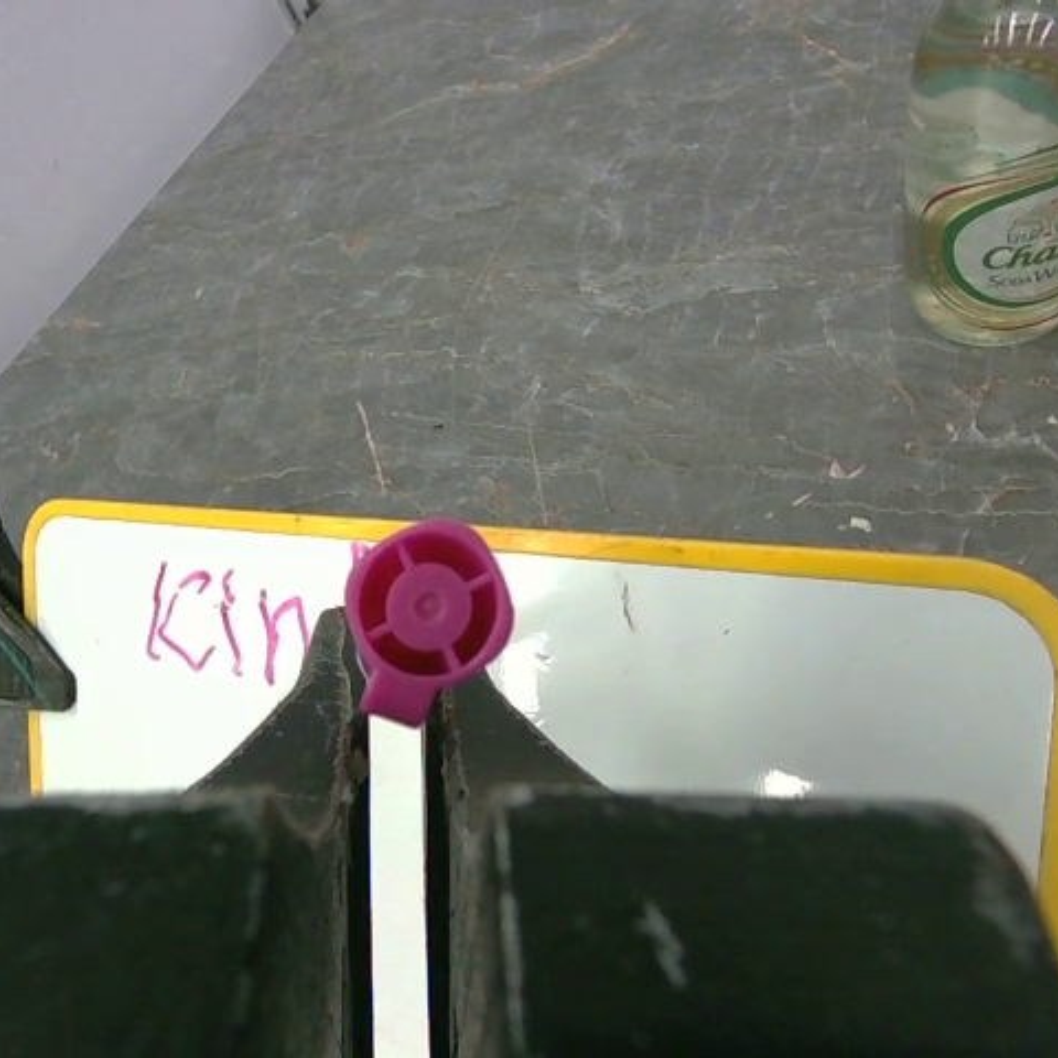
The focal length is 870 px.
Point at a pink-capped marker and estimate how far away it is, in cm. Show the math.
Pixel: (428, 605)
Endpoints: (362, 557), (468, 675)
Size in pixels = √((468 - 362)² + (675 - 557)²) = 159 px
Real size ≈ 1.6 cm
Depth = focal length · real size / size in pixels = 870 · 1.6 / 159 = 8.8 cm
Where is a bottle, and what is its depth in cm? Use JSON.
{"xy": [1012, 181], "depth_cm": 26.5}
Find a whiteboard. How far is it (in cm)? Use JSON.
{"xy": [684, 666], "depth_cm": 18.2}
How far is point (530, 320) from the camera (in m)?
0.446
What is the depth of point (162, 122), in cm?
77.2
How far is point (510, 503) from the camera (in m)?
0.390
